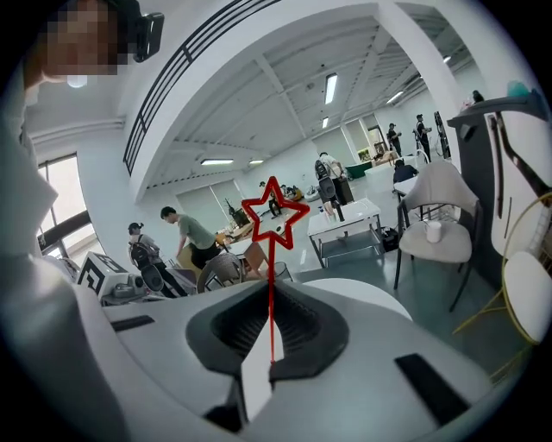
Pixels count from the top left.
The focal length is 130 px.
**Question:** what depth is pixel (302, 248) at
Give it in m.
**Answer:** 2.57 m.

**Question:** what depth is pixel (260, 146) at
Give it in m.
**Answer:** 4.78 m.

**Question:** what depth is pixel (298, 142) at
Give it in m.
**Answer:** 5.59 m.

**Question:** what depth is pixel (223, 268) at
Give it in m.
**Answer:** 1.23 m.

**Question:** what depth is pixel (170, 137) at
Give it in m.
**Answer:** 1.44 m.

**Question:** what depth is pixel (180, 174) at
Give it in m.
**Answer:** 3.56 m.

